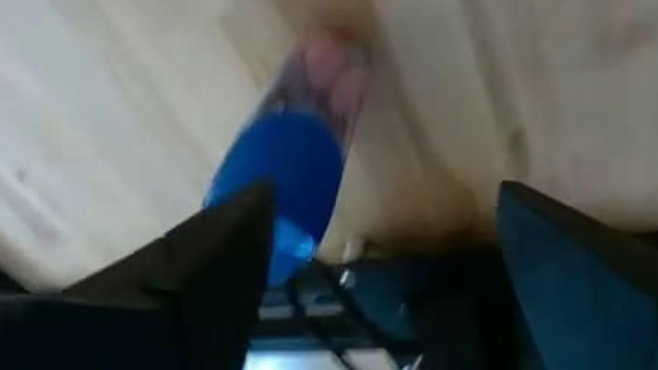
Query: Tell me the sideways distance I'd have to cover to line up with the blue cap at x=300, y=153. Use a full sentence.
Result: Measured sideways from the fingers, the position of the blue cap at x=300, y=153 is 2.6 cm left.
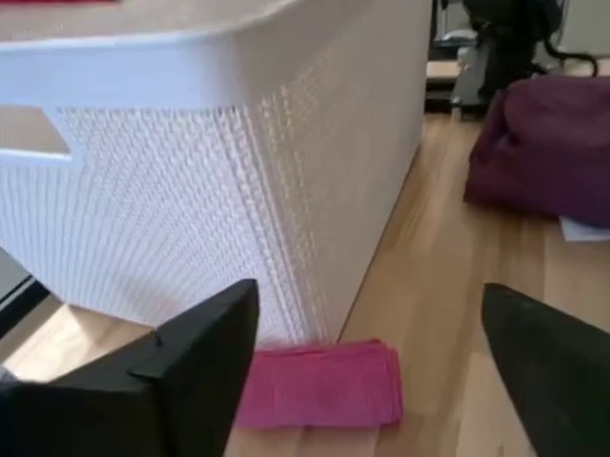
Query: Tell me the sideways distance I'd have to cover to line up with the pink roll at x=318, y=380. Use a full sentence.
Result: Measured sideways from the fingers, the position of the pink roll at x=318, y=380 is 2.4 cm left.
